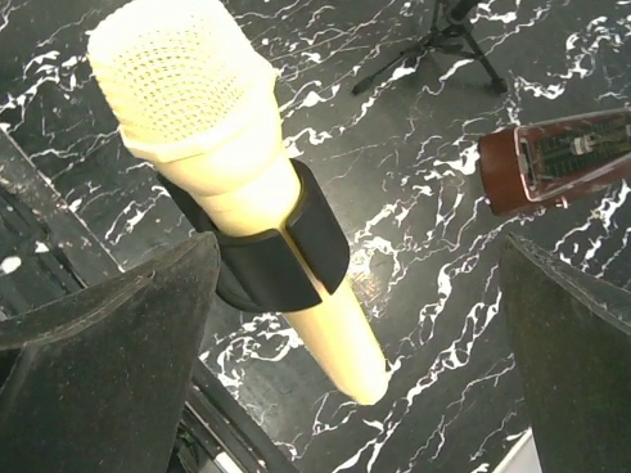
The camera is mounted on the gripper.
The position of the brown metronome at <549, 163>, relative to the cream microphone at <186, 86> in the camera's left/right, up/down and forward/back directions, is 23 centimetres right, 1 centimetre down and 36 centimetres forward.
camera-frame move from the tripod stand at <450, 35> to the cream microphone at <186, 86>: 14 centimetres left, 12 centimetres down and 38 centimetres back
